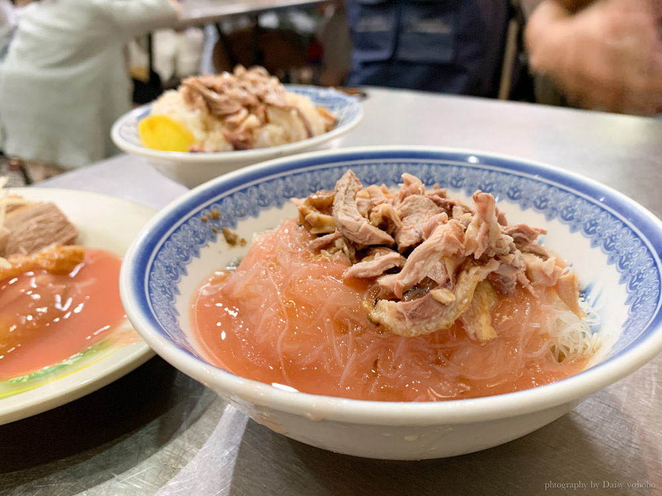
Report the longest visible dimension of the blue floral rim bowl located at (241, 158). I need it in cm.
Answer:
12.8
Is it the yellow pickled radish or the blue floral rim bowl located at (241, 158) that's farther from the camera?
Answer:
yellow pickled radish
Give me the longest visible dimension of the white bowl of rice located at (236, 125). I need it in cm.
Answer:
14.5
